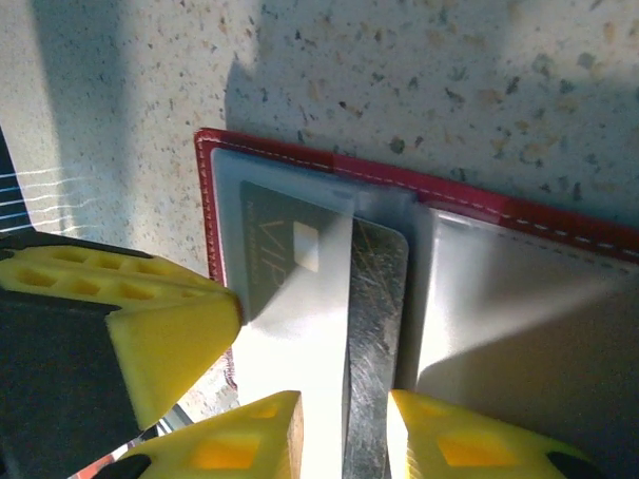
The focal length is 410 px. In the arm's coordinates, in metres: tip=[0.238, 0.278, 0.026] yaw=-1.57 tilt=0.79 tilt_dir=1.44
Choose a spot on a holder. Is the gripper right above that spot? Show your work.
Holder: pixel (269, 149)
Where the gripper would land: (370, 393)
Offset right in the image: about -0.042 m
Offset up in the image: about 0.054 m
Image right, in the arm's axes = (cos(yaw), sin(yaw)) = (cos(-1.57), sin(-1.57)) = (0.001, -1.000)
Image up, in the arm's axes = (-sin(yaw), cos(yaw)) = (1.000, 0.001)
Move = offset right * image right + offset up * image up = -0.042 * (0.001, -1.000) + 0.054 * (1.000, 0.001) = (0.054, 0.042) m
Target = tip + move = (0.238, 0.278) + (0.054, 0.042) = (0.292, 0.320) m
Distance to move = sqrt(0.054^2 + 0.042^2) = 0.068 m
Lined up (within 0.02 m)? 0.068 >= 0.02, so no
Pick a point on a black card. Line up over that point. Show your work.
Black card: pixel (375, 317)
Where the gripper would land: (370, 393)
Offset right in the image: about 0.002 m
Offset up in the image: about 0.022 m
Image right, in the arm's axes = (cos(yaw), sin(yaw)) = (cos(-1.57), sin(-1.57)) = (0.001, -1.000)
Image up, in the arm's axes = (-sin(yaw), cos(yaw)) = (1.000, 0.001)
Move = offset right * image right + offset up * image up = 0.002 * (0.001, -1.000) + 0.022 * (1.000, 0.001) = (0.022, -0.002) m
Target = tip + move = (0.238, 0.278) + (0.022, -0.002) = (0.260, 0.276) m
Distance to move = sqrt(0.022^2 + (-0.002)^2) = 0.022 m
Lined up already (within 0.02 m)? 0.022 >= 0.02, so no
